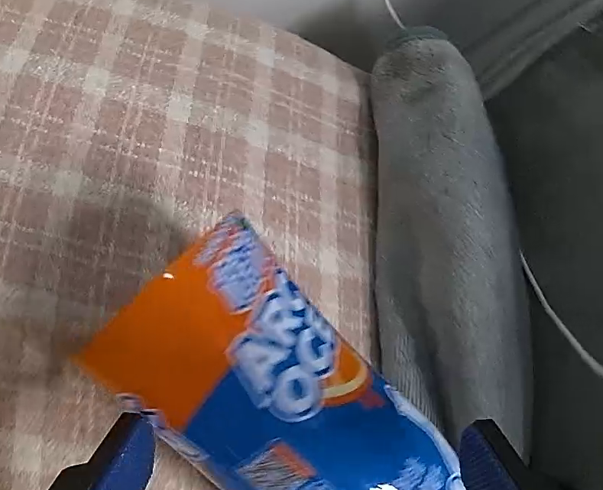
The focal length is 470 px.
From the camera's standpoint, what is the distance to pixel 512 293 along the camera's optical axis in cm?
18.5

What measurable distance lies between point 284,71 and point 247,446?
181 mm

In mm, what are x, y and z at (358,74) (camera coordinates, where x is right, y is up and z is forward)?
(31, 96, 252)

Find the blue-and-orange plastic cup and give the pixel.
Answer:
[277, 396]

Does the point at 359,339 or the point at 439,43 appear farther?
the point at 439,43

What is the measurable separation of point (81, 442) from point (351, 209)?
0.15 meters

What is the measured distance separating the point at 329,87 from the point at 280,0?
0.09 meters

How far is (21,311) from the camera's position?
13.0 centimetres

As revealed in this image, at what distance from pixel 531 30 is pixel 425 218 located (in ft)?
0.48

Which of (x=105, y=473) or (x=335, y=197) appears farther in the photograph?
(x=335, y=197)

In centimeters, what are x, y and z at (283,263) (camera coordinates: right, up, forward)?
(-0.7, -0.7, 18.9)

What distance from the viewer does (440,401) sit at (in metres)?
0.17

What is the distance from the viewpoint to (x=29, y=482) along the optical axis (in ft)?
0.37

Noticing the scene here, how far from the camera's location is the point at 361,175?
227mm

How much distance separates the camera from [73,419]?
12.9cm

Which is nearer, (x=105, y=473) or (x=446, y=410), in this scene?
(x=105, y=473)

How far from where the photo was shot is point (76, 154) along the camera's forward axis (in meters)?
0.16

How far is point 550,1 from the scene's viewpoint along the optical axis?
0.23m
